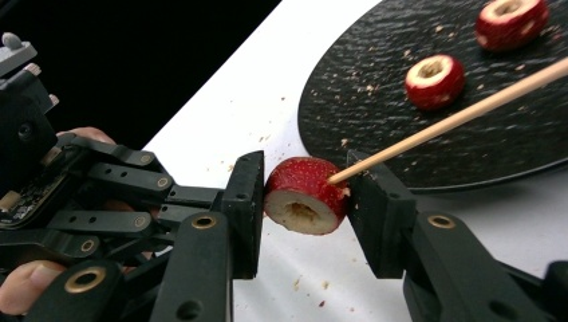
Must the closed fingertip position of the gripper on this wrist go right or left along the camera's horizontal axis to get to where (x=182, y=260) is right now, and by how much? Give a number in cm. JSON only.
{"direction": "left", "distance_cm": 2.8}

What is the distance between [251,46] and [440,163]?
0.43 m

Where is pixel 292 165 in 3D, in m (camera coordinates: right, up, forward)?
(0.003, -0.002, 0.094)

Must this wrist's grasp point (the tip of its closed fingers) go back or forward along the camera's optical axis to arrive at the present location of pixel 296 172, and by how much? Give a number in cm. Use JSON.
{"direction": "back", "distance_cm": 2.1}

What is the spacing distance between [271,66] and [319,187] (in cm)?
32.9

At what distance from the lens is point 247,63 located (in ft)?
1.50

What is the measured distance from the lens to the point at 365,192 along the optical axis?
0.09 m

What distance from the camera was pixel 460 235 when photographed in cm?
6.3

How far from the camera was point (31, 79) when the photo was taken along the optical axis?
0.14 m

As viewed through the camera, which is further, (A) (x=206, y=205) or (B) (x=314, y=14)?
(B) (x=314, y=14)

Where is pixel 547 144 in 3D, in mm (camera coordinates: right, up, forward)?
(102, 6, 112)

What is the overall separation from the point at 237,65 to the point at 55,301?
0.47 meters

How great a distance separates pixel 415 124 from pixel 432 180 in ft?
0.17

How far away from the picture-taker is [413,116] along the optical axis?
0.17 metres

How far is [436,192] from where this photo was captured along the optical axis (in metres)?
0.13

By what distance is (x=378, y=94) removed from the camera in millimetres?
206

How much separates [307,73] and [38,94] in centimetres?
23.4

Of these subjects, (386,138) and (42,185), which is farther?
(386,138)

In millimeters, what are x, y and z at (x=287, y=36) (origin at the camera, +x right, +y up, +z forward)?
(6, 178, 419)

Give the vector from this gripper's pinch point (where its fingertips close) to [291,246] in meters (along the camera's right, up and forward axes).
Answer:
(-0.004, -0.048, 0.073)

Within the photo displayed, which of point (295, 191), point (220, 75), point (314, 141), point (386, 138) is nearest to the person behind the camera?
point (295, 191)

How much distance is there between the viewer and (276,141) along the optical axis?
0.885 ft

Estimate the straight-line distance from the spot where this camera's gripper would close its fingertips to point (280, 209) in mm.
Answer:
21

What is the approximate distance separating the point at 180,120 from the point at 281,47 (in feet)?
0.70

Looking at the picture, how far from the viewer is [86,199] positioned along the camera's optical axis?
0.15 m

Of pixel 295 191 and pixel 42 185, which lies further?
pixel 42 185

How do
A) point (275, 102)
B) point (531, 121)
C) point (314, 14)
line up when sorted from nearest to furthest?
point (531, 121)
point (275, 102)
point (314, 14)
